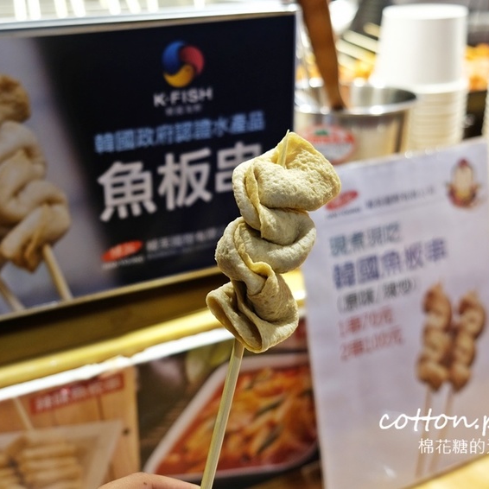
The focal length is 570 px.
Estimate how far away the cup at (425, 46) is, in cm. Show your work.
Opposite edges: (379, 45), (466, 45)
Actual size ≈ 9.9 cm
Apparent size = 466 - 379 = 87 px
Depth = focal length · actual size / apparent size = 570 · 9.9 / 87 = 64.9 cm
